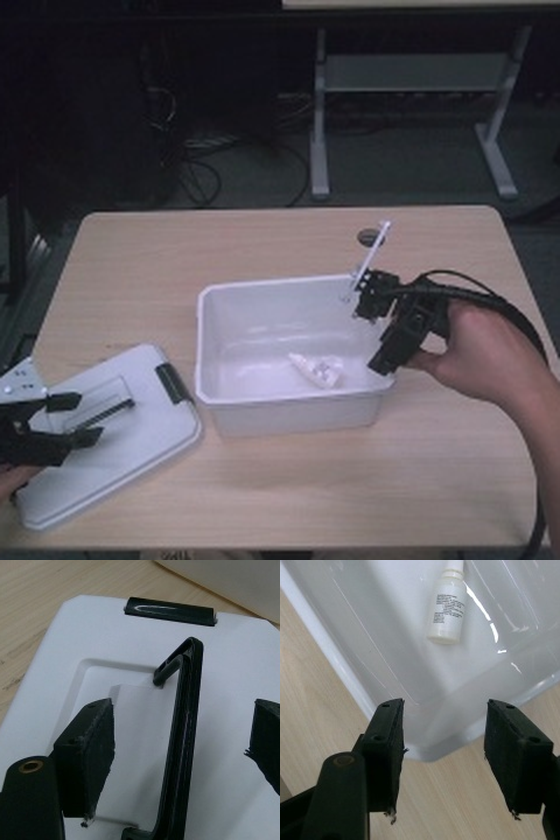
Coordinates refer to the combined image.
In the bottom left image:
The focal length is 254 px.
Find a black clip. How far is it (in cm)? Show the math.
Location: (171, 611)
Edges: (127, 605), (214, 617)
Size in pixels = sqrt((214 - 127)**2 + (617 - 605)**2) = 88 px
Real size ~ 6.8 cm
Distance from the camera = focal length * real size / size in pixels = 254 * 6.8 / 88 = 19.6 cm
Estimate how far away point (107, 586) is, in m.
0.244
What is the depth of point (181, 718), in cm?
10.3
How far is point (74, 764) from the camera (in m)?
0.069
